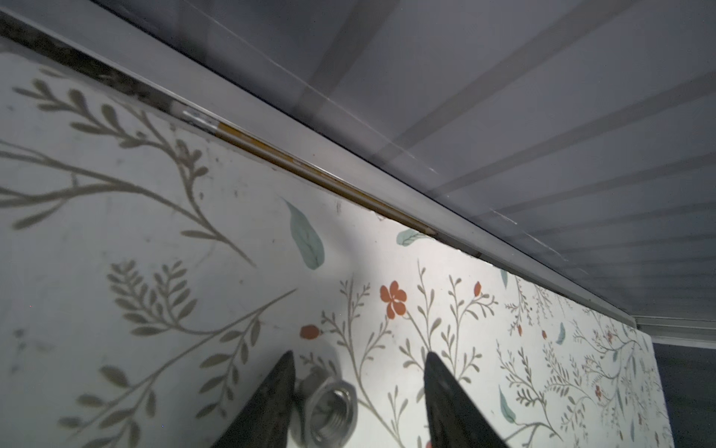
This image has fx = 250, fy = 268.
The silver hex nut near (x=333, y=407), left or right of the fingertips, and how much? Answer in a sentence.

Taken left-right from the claw, the silver hex nut near (x=333, y=407) is located 1.0 cm to the left.

What is the vertical displacement of the silver hex nut near (x=333, y=407) from the gripper axis in the gripper's frame? Answer in a sentence.

To bring the jaws onto the silver hex nut near (x=333, y=407) vertically in the wrist view, the gripper should travel 2.2 cm down.

